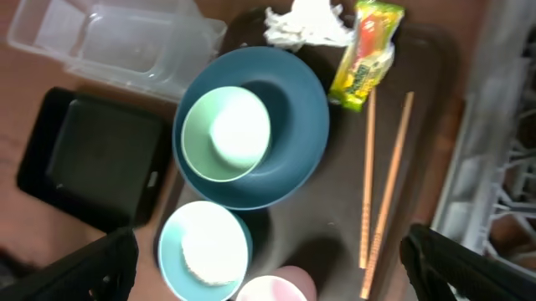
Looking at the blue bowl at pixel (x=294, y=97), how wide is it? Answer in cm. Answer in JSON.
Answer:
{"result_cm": 19.8}
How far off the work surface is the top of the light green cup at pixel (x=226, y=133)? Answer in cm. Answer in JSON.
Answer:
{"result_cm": 4.5}
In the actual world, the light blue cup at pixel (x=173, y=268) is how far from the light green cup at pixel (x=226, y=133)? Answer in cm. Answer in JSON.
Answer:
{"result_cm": 18.8}
